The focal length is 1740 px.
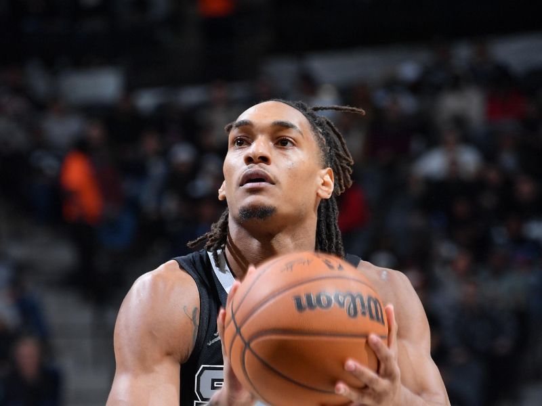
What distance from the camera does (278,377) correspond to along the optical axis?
16.6ft

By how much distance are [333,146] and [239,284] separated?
2376 millimetres

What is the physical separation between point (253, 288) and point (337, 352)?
0.43 m

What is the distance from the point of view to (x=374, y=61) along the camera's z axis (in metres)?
22.2

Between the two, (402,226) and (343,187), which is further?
(402,226)

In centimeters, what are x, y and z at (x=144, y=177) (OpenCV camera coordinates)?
(-129, -26, 1770)

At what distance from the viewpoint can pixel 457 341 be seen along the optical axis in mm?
14297

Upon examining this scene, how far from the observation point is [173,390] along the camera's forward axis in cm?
594

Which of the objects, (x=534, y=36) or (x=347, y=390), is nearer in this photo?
(x=347, y=390)

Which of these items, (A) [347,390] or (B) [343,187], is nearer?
(A) [347,390]

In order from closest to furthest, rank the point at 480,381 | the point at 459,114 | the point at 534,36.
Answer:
1. the point at 480,381
2. the point at 459,114
3. the point at 534,36

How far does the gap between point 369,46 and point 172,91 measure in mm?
2662

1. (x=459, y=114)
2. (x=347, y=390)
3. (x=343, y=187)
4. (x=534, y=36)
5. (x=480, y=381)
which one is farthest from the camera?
(x=534, y=36)

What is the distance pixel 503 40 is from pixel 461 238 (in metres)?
6.30

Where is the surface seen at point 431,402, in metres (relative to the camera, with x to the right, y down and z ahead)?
(0.59, 0.73, 6.35)

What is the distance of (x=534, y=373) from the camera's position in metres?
14.5

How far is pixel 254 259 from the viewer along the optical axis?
684cm

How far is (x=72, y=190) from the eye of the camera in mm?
17312

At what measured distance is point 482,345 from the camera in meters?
14.2

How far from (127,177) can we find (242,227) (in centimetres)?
1112

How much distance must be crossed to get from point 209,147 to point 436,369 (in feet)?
36.6

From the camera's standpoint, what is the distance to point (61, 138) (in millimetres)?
19328

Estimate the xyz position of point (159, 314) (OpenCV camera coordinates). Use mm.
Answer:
(-398, 400, 6195)
